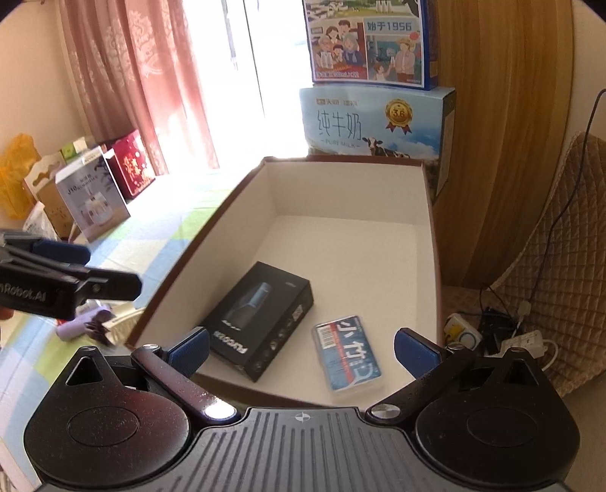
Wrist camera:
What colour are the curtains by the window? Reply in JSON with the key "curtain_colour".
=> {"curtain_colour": "pink"}
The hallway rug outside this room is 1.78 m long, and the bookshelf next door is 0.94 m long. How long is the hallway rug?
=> 1.78 m
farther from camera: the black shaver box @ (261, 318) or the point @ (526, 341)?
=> The point @ (526, 341).
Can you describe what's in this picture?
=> A robot gripper is in front of an open white box holding a black product box and a small blue and white pack, with a checkered tablecloth, cartons and pink curtains by a bright window behind it.
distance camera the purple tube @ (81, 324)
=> Approximately 13.9 inches.
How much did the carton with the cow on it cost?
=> The photo doesn't show what it cost, so I can't tell.
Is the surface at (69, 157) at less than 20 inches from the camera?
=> No.
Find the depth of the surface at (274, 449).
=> Approximately 1.8 inches.
